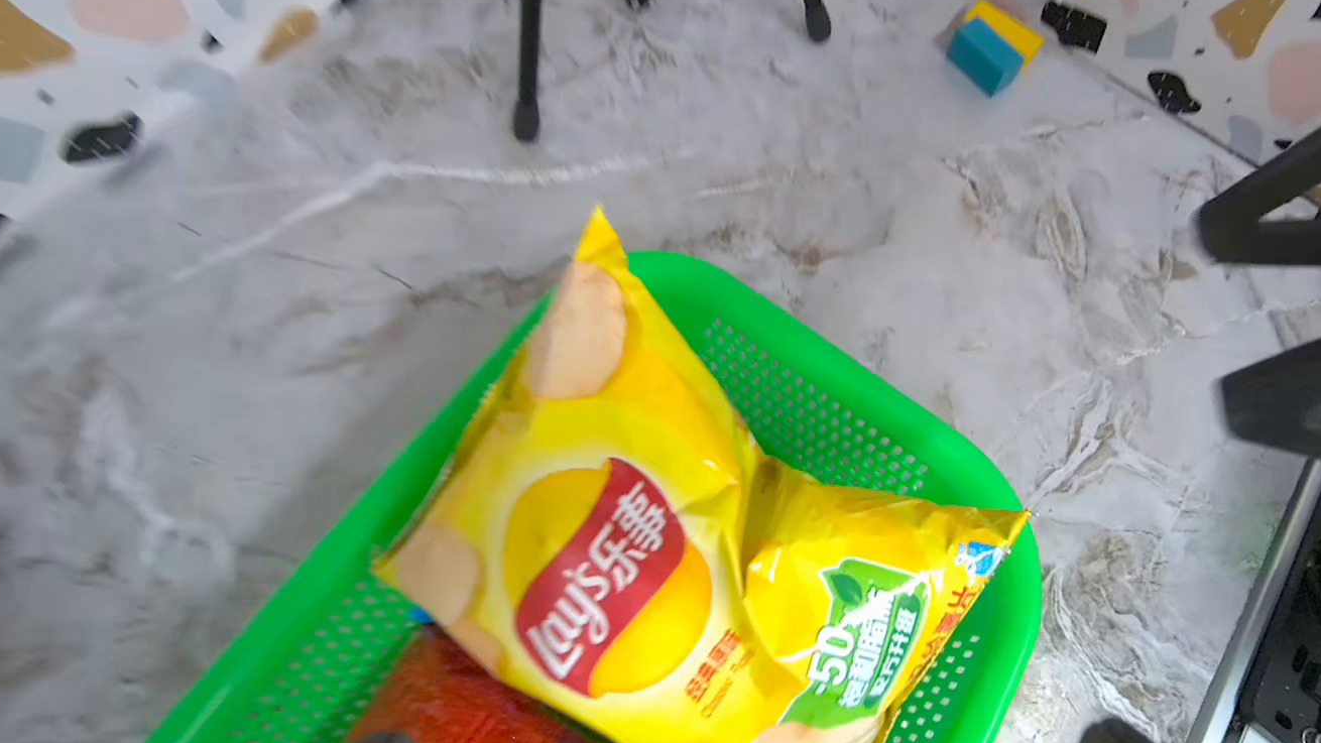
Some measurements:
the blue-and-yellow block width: 5.8 cm
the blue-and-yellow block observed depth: 49.9 cm
